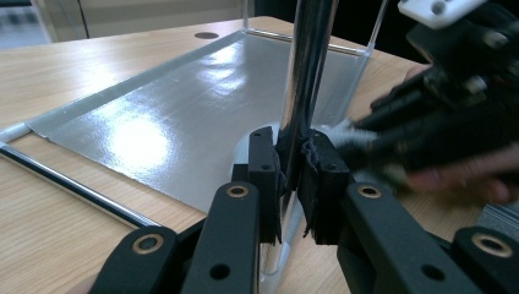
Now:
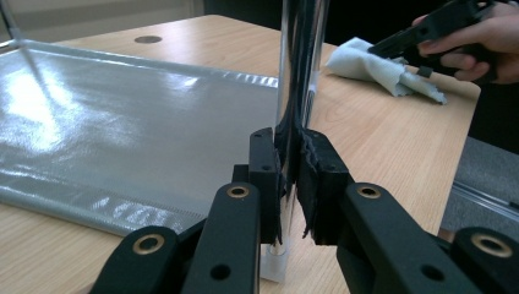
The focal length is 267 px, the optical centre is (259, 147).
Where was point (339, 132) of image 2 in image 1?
hidden
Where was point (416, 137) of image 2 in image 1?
hidden
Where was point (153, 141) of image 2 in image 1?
[207, 123]
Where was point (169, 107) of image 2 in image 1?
[222, 96]
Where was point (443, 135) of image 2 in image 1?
hidden
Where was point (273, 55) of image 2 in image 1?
hidden
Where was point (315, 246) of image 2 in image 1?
hidden
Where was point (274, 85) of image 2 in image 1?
hidden
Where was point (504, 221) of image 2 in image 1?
out of view
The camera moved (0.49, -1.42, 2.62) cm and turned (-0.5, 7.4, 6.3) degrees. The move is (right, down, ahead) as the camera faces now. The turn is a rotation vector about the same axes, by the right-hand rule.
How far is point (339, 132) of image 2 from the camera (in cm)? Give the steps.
Match in image 1: hidden, so can't triangulate
Estimated depth ≈ 27.9 cm
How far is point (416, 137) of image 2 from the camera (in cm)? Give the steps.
Match in image 1: hidden, so can't triangulate
Estimated depth ≈ 28.1 cm
